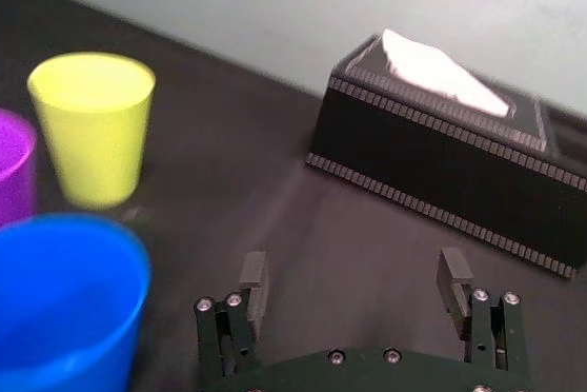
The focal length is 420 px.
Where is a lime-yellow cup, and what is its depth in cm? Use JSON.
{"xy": [93, 97], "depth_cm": 27.2}
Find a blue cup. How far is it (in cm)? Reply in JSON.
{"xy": [68, 275], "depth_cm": 17.2}
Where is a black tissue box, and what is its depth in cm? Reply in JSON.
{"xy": [539, 181], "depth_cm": 29.7}
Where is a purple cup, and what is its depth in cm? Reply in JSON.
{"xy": [11, 134], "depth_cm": 20.0}
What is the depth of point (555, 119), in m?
0.390
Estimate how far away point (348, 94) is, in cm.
31.7
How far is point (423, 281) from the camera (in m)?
0.294
